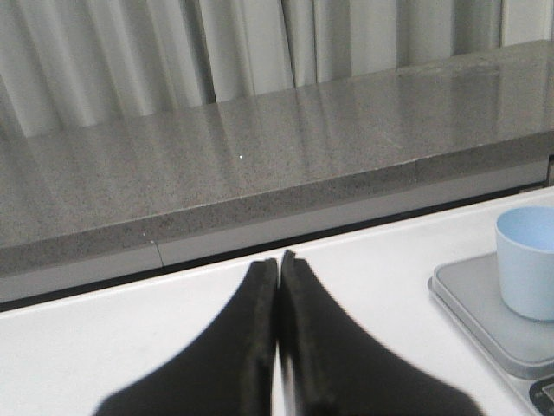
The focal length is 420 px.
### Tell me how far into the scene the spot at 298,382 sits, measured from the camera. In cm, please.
8 cm

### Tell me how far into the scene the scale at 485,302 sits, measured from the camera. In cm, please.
41 cm

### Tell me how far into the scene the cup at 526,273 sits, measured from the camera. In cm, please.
36 cm

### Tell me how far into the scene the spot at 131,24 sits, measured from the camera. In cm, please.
103 cm

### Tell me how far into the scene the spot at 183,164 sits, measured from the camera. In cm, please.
72 cm

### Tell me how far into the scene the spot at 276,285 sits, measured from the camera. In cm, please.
11 cm

